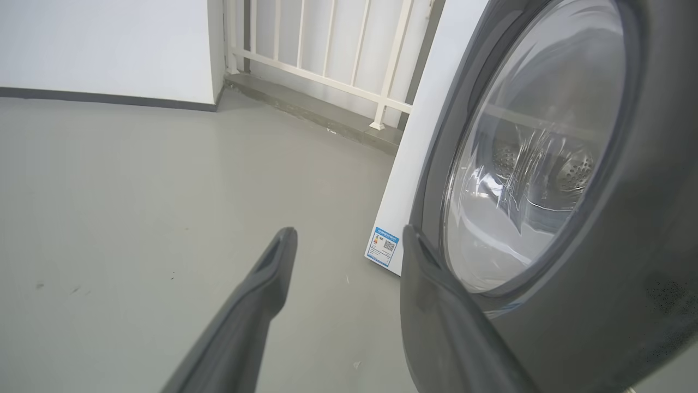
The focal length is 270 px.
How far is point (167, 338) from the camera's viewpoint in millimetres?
519

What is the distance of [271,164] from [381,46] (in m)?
0.83

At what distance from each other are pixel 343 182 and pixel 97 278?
0.84 m

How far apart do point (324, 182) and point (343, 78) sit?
72.1 cm

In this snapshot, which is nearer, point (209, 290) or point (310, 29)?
point (209, 290)

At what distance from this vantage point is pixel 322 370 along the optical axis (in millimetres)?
543

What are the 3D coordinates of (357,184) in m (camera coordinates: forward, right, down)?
(1.181, 0.037, -0.107)

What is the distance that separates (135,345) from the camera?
1.617 ft

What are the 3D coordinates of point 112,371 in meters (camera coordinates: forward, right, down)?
(0.450, -0.421, 0.291)

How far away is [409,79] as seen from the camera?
137.9 cm

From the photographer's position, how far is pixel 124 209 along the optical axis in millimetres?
752

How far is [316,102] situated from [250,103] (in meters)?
0.41

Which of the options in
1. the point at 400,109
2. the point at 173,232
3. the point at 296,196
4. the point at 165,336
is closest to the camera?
the point at 165,336

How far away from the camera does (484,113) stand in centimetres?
48.2

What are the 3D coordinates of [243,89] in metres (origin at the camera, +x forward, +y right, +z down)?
(1.660, -0.662, -0.748)

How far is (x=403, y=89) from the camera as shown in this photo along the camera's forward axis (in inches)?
55.18

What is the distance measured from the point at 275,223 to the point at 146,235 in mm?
342

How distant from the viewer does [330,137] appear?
1.51m

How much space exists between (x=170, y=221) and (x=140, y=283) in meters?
0.21

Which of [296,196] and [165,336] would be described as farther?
[296,196]

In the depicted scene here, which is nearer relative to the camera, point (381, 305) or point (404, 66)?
point (381, 305)

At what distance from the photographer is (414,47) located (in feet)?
4.29

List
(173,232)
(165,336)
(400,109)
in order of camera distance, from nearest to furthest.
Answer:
(165,336), (173,232), (400,109)
